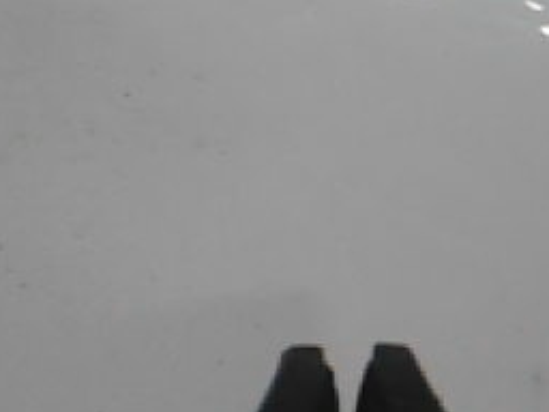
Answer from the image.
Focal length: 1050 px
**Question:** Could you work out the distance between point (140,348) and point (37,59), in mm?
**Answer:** 47 millimetres

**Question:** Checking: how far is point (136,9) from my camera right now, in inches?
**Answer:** 7 inches

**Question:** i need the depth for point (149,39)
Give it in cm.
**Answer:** 17 centimetres

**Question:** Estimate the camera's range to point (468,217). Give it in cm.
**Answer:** 17 centimetres

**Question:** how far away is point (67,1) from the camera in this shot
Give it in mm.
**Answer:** 165 millimetres

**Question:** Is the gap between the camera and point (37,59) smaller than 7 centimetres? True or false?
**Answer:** false

